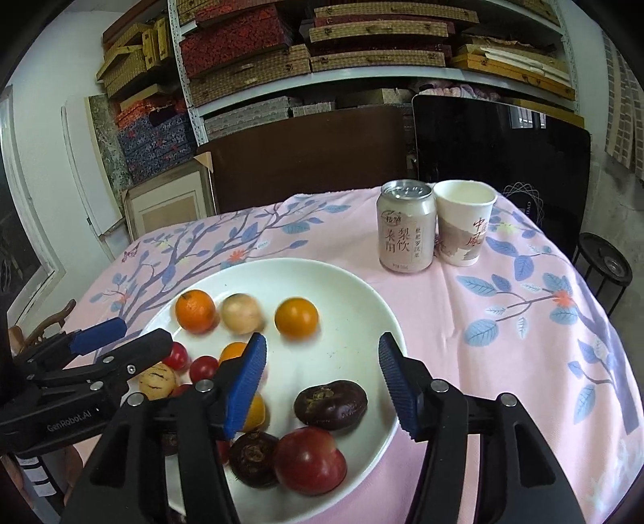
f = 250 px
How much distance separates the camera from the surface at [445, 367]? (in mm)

173

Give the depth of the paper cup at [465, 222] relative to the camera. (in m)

0.22

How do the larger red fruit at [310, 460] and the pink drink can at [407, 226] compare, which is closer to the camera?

larger red fruit

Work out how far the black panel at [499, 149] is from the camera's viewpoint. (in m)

0.69

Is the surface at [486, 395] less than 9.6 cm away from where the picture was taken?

no

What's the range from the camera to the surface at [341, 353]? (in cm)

20

